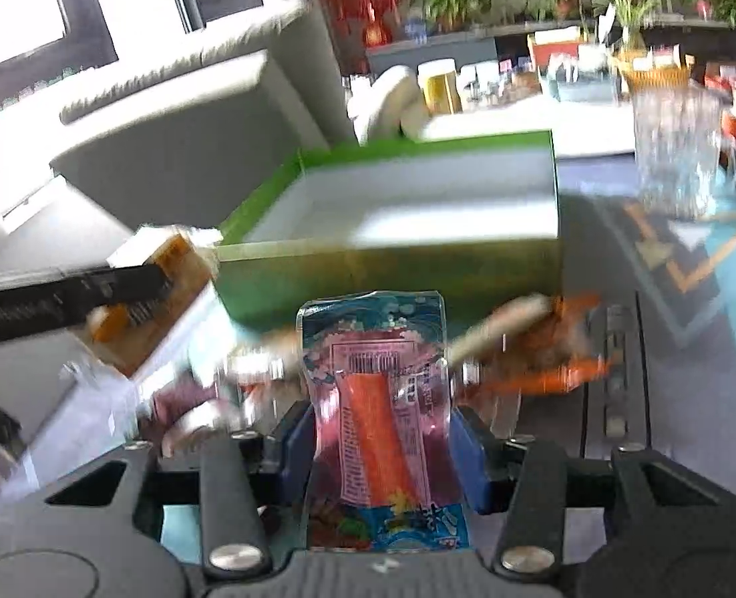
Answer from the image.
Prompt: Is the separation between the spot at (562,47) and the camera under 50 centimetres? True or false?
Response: False

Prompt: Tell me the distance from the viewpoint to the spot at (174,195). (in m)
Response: Depth: 0.930 metres.

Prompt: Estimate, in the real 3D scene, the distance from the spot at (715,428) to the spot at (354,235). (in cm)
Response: roughly 36.9 centimetres

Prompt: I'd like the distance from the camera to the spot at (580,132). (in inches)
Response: That's 32.7 inches.

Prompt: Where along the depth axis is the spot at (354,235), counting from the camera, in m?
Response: I'd estimate 0.494 metres.

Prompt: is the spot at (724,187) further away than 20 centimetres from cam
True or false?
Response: True

